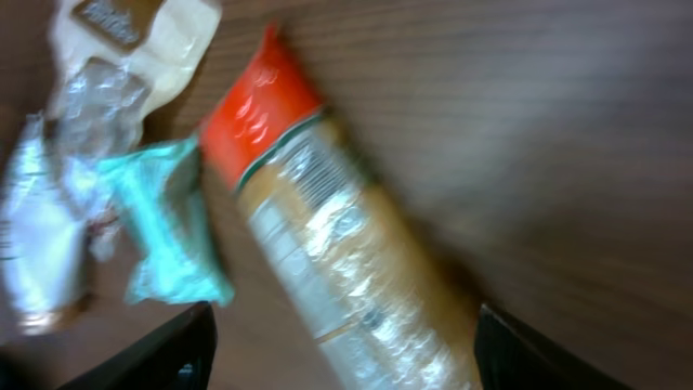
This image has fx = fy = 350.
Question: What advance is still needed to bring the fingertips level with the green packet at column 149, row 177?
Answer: Approx. 16.0 cm.

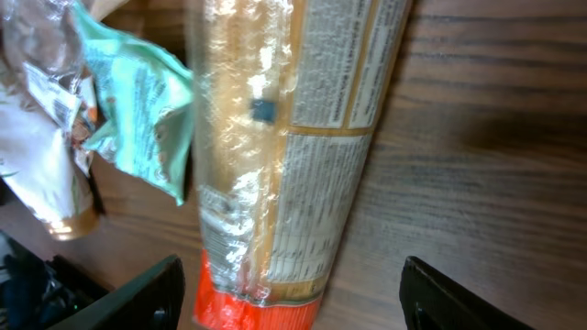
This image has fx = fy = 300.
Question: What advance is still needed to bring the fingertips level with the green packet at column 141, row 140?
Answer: Approx. 9.7 cm.

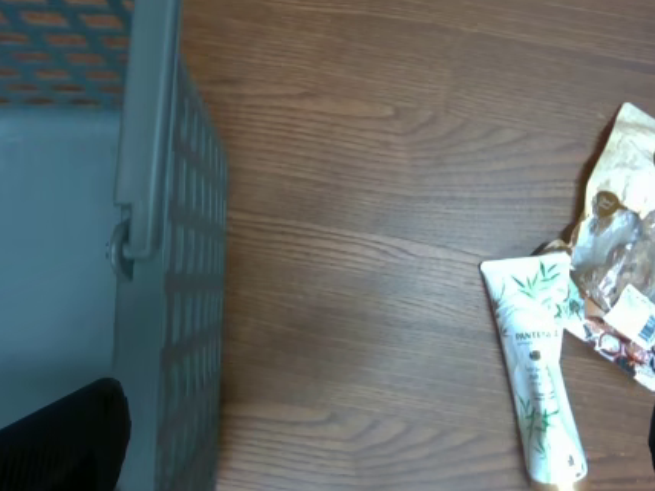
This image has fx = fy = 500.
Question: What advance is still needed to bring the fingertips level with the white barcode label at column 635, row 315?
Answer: Approx. 28.6 cm.

